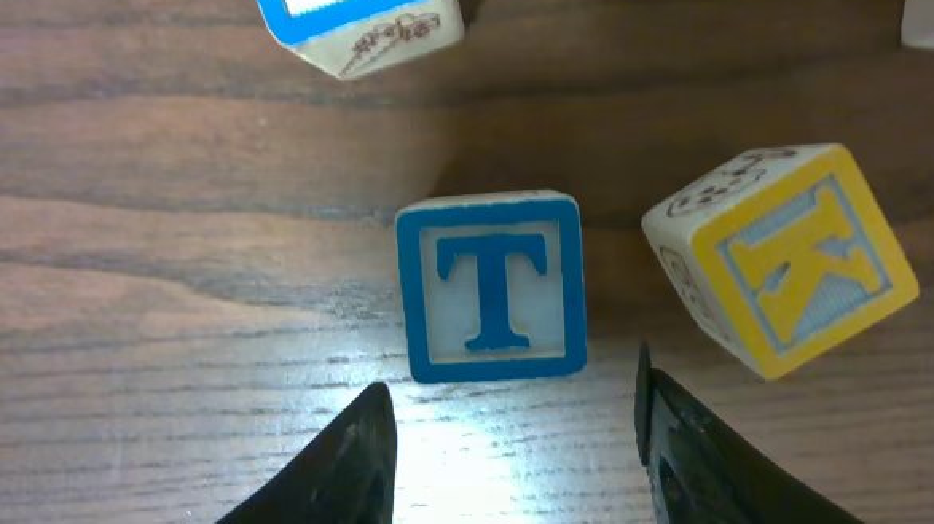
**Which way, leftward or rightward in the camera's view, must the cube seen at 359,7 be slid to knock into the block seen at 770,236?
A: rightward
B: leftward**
A: rightward

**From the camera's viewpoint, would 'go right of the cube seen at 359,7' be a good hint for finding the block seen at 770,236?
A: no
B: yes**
B: yes

